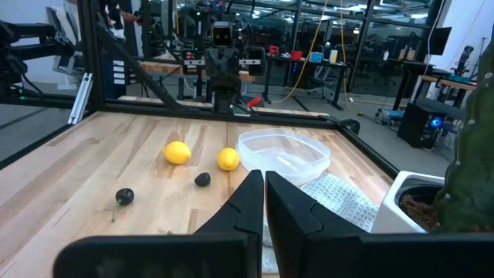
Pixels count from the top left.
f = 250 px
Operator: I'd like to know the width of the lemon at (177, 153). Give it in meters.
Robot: approximately 0.044 m
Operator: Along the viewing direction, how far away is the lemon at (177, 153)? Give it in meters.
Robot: approximately 0.472 m
